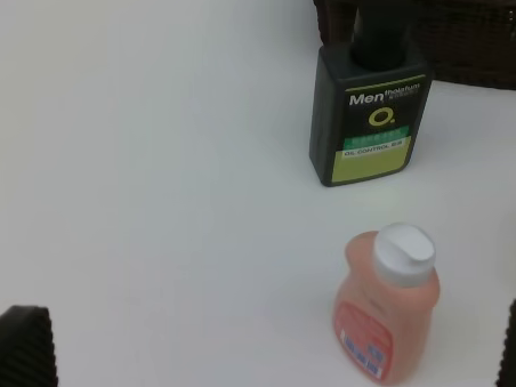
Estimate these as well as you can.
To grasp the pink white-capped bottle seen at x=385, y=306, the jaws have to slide right.
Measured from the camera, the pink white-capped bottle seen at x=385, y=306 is 38.0 cm away.
